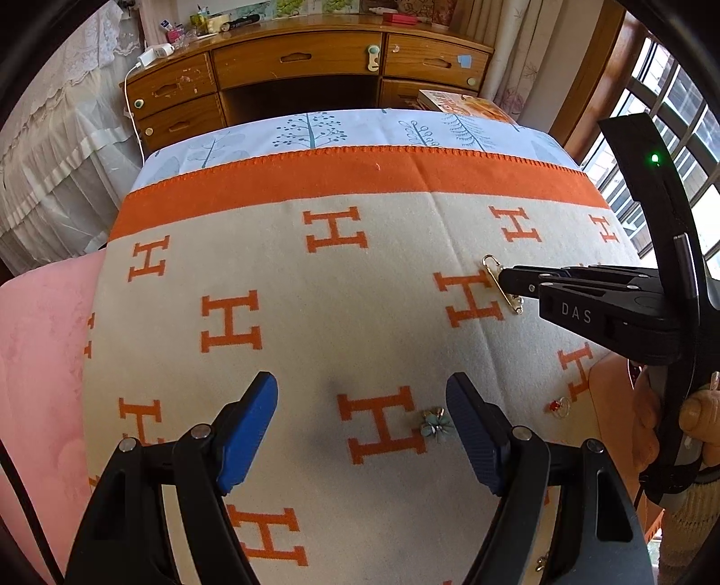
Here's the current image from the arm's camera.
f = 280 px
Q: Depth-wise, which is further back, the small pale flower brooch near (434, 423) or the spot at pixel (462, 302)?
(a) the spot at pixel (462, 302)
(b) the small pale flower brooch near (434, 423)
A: (a)
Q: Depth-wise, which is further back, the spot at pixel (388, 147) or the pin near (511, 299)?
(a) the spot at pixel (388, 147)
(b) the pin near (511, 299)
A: (a)
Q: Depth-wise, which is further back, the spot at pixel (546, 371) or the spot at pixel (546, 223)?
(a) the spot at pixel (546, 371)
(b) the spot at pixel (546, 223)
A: (b)
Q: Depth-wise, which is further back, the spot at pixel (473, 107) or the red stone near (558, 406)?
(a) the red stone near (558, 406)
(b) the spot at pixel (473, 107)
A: (b)
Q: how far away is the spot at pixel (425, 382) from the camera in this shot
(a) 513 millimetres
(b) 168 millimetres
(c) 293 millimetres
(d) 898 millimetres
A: (b)
